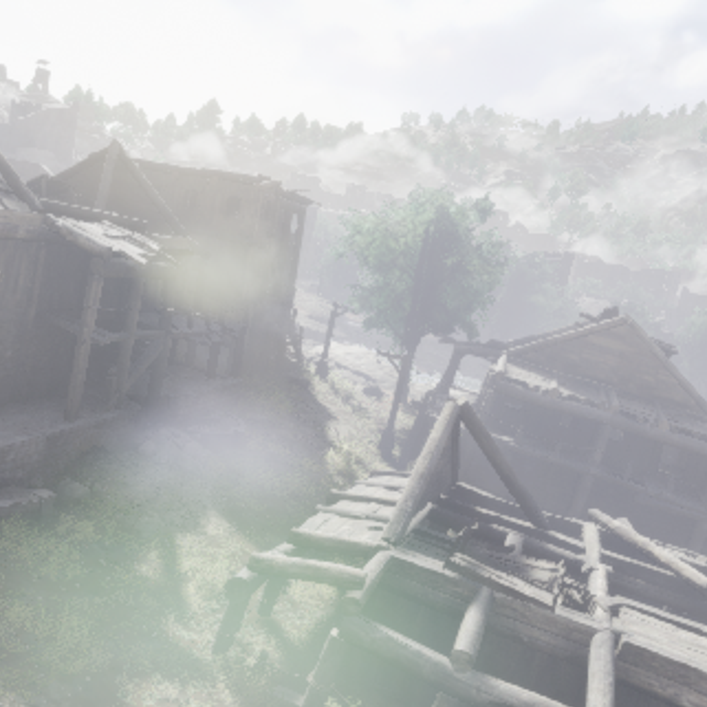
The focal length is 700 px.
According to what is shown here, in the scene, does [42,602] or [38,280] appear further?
[38,280]

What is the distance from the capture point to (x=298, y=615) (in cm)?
1799

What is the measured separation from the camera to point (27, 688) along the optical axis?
38.2 feet

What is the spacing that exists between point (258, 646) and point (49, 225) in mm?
13036

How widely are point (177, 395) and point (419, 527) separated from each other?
11025 millimetres

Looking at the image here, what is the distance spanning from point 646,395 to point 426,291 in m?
14.6

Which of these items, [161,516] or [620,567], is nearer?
[161,516]

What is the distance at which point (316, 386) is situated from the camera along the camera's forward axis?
40484 millimetres

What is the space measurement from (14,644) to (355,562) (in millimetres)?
10663

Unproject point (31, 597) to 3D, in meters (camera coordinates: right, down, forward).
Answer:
(-6.84, 5.23, 14.04)

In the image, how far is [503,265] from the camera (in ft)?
154

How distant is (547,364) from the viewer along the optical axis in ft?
111

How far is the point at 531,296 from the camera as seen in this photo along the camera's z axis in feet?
263

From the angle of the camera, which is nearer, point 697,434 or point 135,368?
point 135,368

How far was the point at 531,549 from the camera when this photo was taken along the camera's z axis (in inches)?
790

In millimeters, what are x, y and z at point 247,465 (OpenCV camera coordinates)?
(-3975, 4127, 25643)

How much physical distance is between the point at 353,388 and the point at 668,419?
1871 cm

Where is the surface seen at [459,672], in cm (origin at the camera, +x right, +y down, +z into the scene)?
(182, 586, 1357)

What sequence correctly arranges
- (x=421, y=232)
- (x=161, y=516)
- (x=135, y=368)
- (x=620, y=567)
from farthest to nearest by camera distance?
(x=421, y=232), (x=135, y=368), (x=620, y=567), (x=161, y=516)

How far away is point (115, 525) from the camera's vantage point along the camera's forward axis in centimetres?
1809

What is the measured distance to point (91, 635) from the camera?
45.6ft

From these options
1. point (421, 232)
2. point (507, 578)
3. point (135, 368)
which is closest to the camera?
point (507, 578)

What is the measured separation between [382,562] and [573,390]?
1848 centimetres
